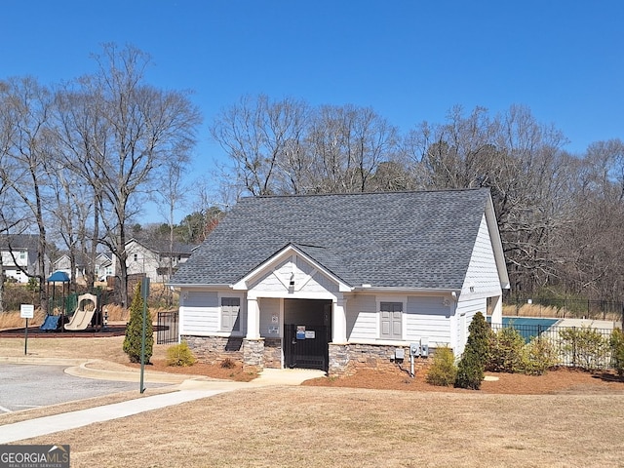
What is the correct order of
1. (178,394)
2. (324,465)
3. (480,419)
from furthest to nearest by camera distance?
(178,394) > (480,419) > (324,465)

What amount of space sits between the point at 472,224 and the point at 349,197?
6.18m

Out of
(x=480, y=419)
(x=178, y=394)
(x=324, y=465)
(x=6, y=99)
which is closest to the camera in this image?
(x=324, y=465)

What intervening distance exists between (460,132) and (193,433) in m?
45.8

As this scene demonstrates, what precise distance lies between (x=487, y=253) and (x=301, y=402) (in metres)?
13.9

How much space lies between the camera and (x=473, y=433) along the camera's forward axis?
1191cm

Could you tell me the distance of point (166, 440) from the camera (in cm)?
1125

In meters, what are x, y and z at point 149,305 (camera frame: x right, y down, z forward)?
(-11.32, 5.00, 47.31)

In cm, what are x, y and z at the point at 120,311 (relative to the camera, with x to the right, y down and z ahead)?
(-1282, 519, 4541)

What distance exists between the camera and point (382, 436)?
37.9 feet

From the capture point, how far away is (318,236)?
85.4ft

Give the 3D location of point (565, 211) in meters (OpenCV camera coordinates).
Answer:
(20.60, -1.87, 55.25)

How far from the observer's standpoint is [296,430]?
12039mm

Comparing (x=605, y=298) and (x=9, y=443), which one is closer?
(x=9, y=443)

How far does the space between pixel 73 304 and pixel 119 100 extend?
13999 millimetres

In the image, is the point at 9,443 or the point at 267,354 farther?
the point at 267,354

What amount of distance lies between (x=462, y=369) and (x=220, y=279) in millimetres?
9322

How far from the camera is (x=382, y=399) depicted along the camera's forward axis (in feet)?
52.2

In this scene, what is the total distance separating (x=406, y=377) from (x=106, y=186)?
32.0m

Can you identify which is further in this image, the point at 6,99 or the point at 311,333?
the point at 6,99

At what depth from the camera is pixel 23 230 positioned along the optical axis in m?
47.5

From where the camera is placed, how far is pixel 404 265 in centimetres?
2280

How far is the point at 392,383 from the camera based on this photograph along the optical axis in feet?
66.8
